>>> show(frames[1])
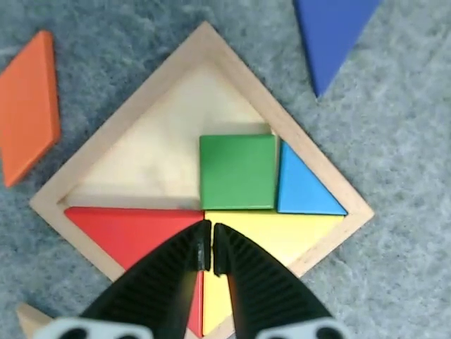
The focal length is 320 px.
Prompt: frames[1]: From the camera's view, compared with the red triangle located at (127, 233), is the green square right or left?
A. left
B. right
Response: B

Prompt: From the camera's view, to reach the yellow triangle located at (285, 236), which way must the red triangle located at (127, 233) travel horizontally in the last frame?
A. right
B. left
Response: A

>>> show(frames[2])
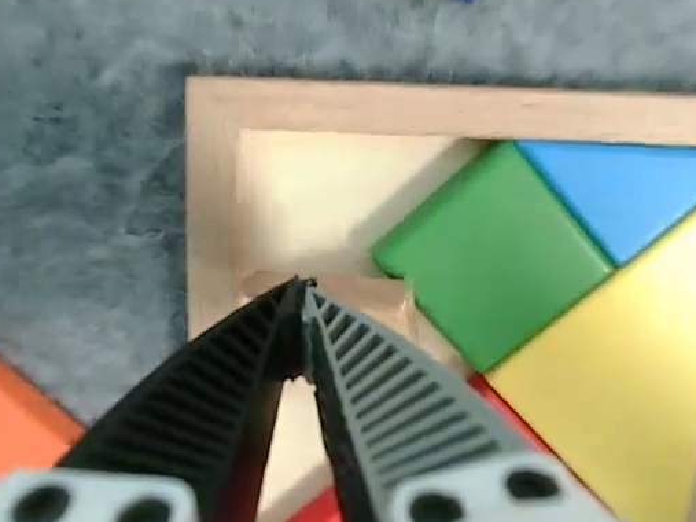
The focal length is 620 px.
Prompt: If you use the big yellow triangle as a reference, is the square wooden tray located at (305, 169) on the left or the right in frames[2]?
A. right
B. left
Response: B

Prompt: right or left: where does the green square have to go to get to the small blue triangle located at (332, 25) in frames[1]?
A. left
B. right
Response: B

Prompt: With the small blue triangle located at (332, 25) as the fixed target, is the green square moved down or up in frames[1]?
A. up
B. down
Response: A

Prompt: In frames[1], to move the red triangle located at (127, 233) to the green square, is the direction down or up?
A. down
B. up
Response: B

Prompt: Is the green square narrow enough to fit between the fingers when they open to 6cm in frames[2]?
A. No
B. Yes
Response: B

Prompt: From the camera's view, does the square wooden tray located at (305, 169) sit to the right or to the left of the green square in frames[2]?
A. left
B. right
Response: A

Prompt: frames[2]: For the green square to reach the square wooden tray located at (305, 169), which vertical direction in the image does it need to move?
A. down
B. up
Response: B

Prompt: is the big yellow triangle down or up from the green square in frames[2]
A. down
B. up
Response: A

